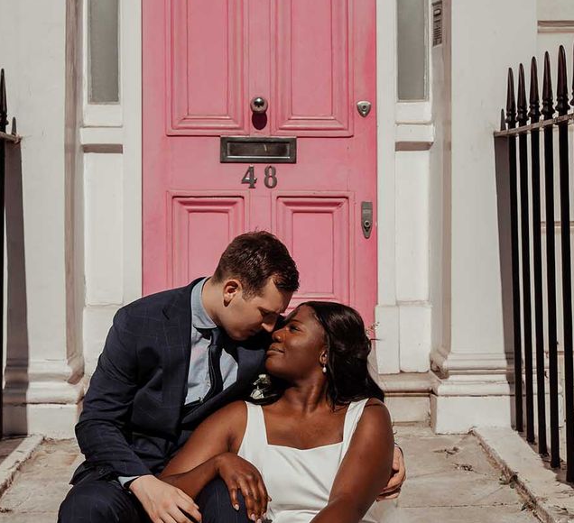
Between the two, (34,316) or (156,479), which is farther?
(34,316)

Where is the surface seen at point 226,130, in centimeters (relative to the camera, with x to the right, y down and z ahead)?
(-32, -71, 468)

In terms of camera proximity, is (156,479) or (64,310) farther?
(64,310)

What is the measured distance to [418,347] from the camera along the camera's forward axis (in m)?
4.69

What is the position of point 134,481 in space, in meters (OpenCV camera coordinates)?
(-0.49, 0.70, 2.75)

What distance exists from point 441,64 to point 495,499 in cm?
223

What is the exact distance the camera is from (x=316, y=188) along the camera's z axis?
4.70 m

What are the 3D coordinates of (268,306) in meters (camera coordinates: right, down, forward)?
(-0.06, 0.15, 2.93)

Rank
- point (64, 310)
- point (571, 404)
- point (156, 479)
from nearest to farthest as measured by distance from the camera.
1. point (156, 479)
2. point (571, 404)
3. point (64, 310)

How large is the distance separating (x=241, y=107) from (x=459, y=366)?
1.78 metres

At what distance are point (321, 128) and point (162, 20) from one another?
103 centimetres

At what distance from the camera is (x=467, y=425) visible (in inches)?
172

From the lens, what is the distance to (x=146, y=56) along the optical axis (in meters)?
4.67

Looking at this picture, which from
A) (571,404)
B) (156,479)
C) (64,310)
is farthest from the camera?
(64,310)

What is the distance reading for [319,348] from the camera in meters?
3.02

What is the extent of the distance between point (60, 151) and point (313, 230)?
1.39 meters

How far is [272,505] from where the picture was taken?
2.87 m

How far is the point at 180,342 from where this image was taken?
2.94 m

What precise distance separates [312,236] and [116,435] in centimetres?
209

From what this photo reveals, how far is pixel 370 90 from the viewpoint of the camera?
471 centimetres

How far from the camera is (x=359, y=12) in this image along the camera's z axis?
4.70m

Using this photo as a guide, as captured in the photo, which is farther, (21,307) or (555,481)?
(21,307)

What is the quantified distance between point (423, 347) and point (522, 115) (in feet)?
4.44
